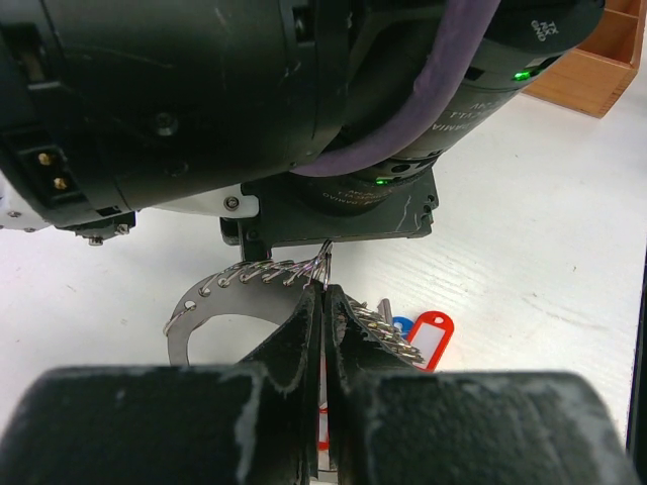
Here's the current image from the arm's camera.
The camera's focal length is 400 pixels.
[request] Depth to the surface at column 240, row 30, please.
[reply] 6.0 cm
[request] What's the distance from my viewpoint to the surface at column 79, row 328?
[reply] 23.0 cm
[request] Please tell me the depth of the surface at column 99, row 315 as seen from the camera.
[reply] 23.5 cm
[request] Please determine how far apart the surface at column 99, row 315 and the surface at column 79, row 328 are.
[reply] 1.3 cm
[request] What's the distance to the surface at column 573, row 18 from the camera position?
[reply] 7.7 cm
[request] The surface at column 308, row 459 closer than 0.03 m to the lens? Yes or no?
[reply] No
